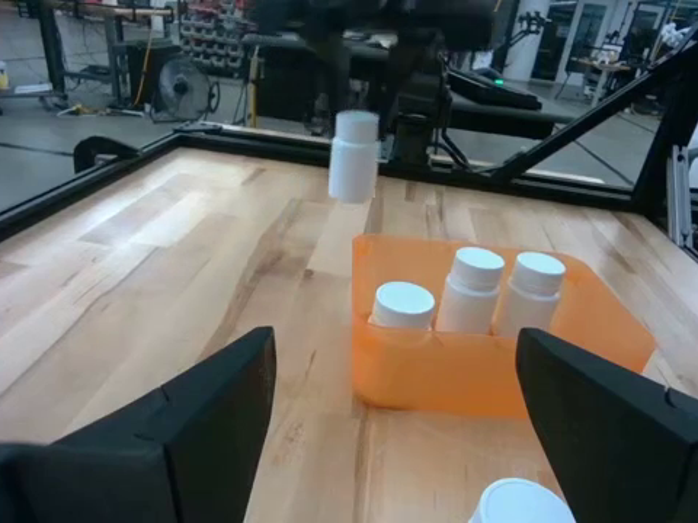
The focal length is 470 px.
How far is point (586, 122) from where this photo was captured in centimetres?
67.9

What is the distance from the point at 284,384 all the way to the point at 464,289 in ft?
0.469

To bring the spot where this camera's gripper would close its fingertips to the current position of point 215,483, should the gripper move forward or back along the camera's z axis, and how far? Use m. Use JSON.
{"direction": "back", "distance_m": 0.037}

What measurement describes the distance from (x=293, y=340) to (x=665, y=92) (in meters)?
0.658

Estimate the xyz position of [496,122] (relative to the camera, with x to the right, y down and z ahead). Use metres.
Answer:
(0.329, -0.310, 1.046)

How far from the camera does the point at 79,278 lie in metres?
0.386

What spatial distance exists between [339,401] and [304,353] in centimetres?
4.9

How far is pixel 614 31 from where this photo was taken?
3270mm

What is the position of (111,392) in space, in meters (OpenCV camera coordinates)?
(-0.144, 0.079, 0.284)

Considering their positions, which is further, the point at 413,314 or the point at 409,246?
the point at 409,246

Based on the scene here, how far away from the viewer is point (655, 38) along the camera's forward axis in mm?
3200

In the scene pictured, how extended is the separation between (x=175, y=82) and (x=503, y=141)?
2.787m

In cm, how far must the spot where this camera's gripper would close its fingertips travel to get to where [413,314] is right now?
16.2

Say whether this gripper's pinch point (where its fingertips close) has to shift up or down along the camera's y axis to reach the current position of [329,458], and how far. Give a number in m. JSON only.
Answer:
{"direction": "down", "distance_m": 0.088}

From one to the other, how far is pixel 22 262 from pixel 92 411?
202 mm

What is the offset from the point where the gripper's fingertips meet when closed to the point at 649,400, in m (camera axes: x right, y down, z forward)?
(0.033, 0.001, -0.040)

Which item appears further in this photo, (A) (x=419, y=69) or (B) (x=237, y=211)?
(B) (x=237, y=211)

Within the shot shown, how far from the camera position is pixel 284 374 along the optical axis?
0.311 metres

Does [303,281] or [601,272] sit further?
[601,272]

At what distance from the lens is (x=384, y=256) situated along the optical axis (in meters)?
0.371

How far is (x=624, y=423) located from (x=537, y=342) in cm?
2.8

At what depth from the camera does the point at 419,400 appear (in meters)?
0.295

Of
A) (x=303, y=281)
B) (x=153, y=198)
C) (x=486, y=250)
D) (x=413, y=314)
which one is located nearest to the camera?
(x=413, y=314)

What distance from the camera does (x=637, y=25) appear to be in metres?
3.220

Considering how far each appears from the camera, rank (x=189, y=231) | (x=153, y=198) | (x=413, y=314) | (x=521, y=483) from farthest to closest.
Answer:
(x=153, y=198)
(x=189, y=231)
(x=413, y=314)
(x=521, y=483)

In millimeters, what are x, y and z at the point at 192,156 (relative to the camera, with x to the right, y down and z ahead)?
(-223, -150, 675)

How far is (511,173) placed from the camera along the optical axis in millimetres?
698
